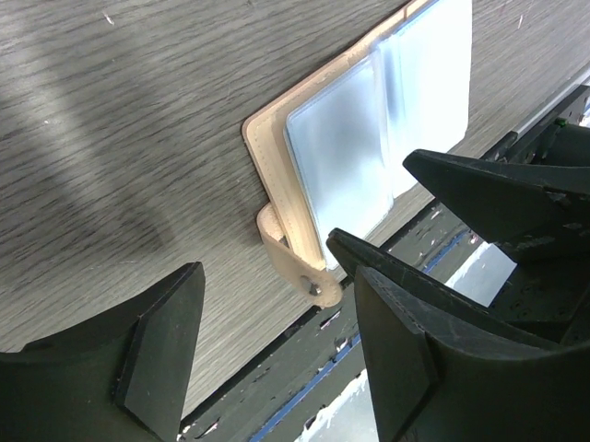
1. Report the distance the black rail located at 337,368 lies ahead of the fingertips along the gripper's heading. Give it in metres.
Around 0.023 m forward.
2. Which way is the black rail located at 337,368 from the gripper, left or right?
Going by the photo, right.
